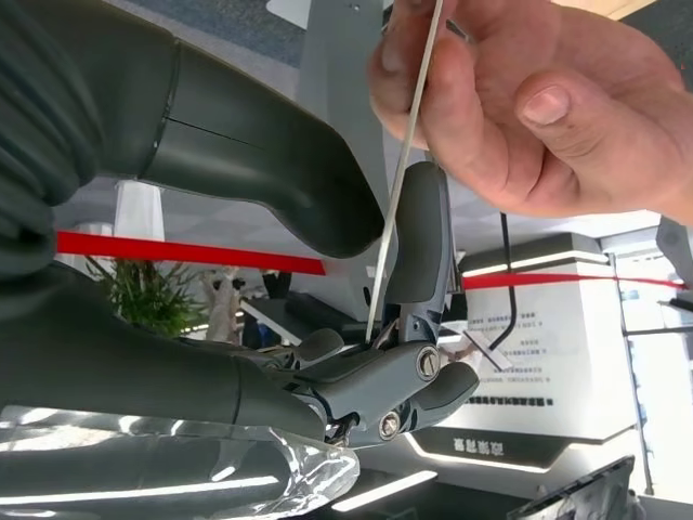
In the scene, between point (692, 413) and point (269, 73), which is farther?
point (692, 413)

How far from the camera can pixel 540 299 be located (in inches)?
204.70

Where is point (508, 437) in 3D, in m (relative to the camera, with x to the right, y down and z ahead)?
(1.896, 2.071, 5.298)

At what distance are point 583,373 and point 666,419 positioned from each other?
48.14 inches

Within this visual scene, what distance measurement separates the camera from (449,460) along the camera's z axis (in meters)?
5.65

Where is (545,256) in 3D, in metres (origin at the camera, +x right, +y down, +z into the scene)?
(2.213, -0.044, 5.044)

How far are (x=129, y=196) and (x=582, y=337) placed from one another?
14.606ft

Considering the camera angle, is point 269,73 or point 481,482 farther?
point 481,482

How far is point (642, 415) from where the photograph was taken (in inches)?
201.03

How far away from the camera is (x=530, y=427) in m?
5.11

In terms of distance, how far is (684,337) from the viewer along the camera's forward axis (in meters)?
4.87

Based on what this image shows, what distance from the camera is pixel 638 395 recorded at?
16.943 ft

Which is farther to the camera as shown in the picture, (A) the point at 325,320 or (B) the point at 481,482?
(B) the point at 481,482

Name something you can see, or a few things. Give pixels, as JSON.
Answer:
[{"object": "ID card", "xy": [392, 215]}]

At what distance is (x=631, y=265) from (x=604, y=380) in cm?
143.2

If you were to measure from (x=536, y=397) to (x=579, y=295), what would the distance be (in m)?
1.25

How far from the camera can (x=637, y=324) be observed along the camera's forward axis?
5228 mm

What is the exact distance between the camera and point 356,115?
127.5cm
